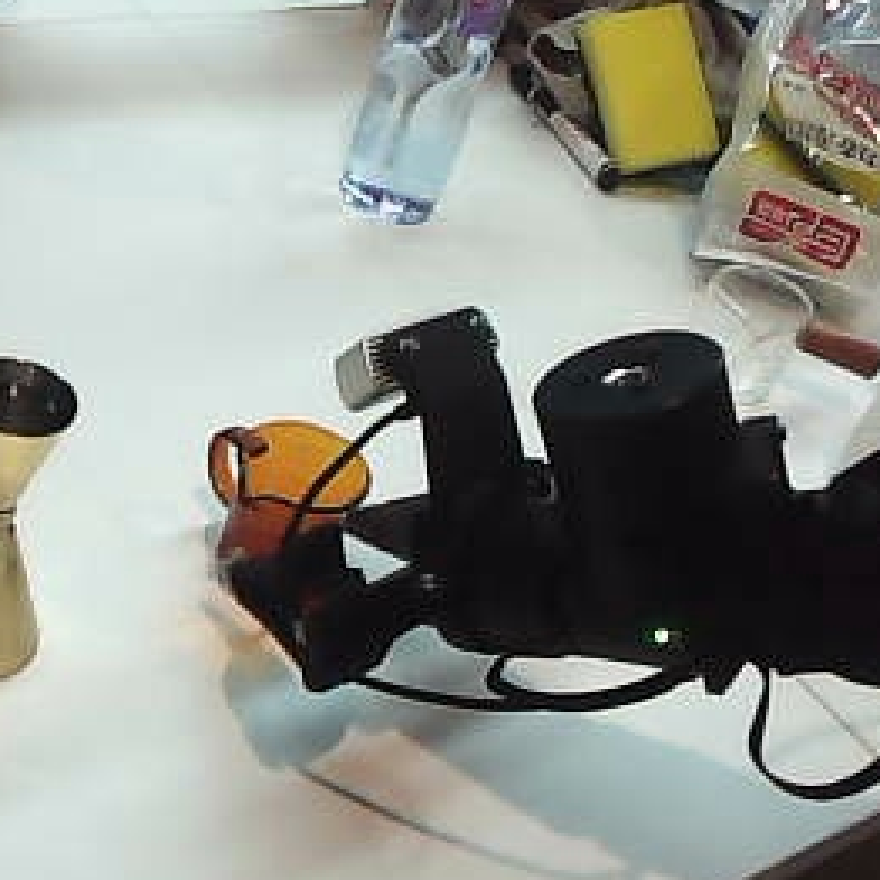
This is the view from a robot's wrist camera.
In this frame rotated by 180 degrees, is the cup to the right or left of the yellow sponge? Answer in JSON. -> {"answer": "right"}
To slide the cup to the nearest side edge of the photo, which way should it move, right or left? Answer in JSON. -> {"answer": "left"}
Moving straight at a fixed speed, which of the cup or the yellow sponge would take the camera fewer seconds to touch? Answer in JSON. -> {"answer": "the cup"}
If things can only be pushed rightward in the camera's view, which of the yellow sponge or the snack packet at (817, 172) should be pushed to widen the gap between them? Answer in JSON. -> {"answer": "the snack packet"}
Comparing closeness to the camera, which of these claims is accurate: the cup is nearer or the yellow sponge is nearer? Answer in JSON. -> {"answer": "the cup is nearer"}
